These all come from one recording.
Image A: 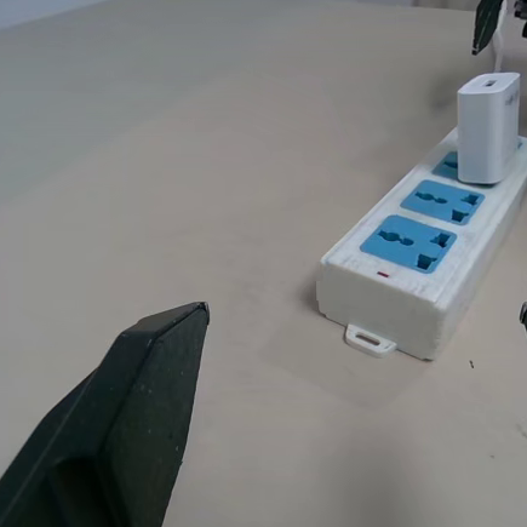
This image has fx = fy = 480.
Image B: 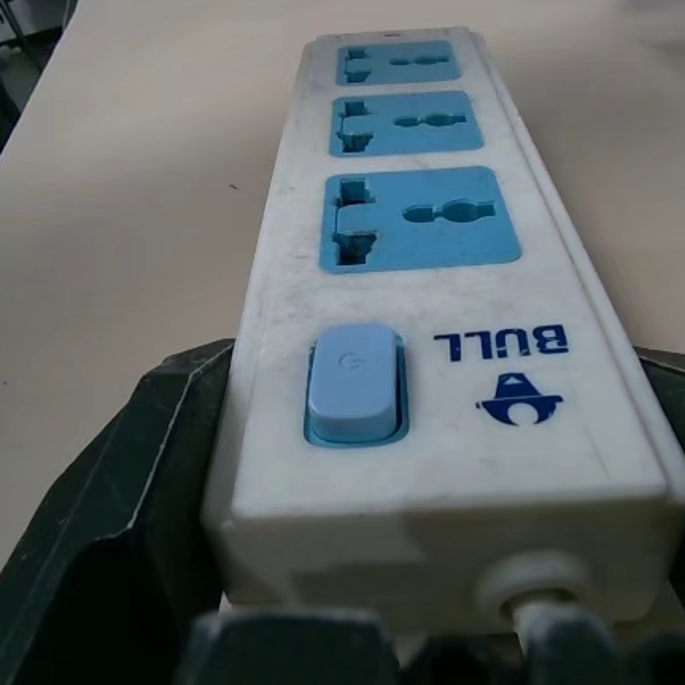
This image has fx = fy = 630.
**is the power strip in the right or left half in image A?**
right

